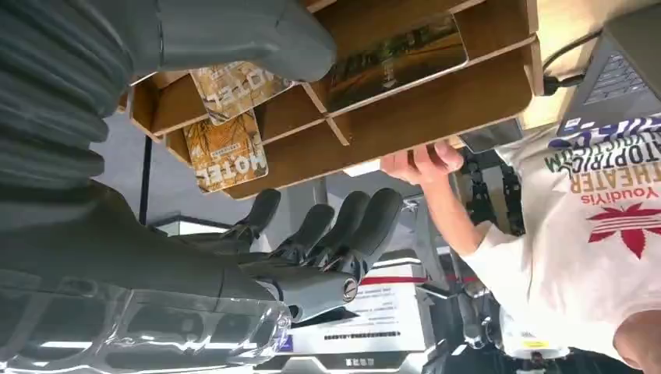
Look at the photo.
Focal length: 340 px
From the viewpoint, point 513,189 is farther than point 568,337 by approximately 51.9 in.
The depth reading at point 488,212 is 81.3 in.
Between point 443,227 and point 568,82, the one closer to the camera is point 568,82.
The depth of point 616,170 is 26.9 in.
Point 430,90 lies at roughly 7.6 in from the camera.
